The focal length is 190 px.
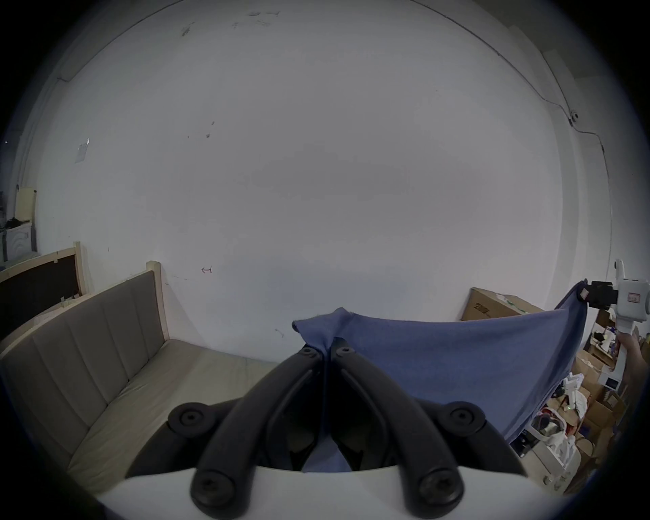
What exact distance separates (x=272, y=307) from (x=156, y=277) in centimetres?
55.3

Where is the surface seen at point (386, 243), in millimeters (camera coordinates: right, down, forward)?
(242, -69, 731)

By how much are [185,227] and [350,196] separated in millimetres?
668

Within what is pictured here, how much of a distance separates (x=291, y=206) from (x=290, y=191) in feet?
0.181

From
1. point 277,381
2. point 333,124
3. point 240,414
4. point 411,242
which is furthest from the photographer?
point 411,242

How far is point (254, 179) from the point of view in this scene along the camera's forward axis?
0.636 m

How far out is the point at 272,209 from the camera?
666mm

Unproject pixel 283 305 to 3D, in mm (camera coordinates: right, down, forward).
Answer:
(-167, 179, 744)

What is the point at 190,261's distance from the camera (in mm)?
671

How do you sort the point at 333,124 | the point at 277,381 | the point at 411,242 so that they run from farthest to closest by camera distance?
the point at 411,242
the point at 333,124
the point at 277,381

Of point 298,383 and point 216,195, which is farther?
point 216,195

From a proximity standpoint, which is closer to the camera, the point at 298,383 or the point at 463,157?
the point at 298,383

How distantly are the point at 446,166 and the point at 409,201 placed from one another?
0.275 metres

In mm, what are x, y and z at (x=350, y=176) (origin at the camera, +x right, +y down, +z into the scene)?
(95, -314, 667)

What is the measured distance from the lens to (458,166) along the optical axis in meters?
0.688

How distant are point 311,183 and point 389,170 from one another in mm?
313

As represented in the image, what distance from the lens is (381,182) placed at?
681 mm

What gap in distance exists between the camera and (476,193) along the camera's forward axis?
72.2 cm

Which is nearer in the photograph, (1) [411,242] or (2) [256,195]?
(2) [256,195]

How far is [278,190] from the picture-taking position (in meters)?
0.655

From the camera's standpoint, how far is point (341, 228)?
70.3 centimetres

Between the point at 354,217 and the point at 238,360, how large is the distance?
0.790m

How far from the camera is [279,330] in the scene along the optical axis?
0.766 metres
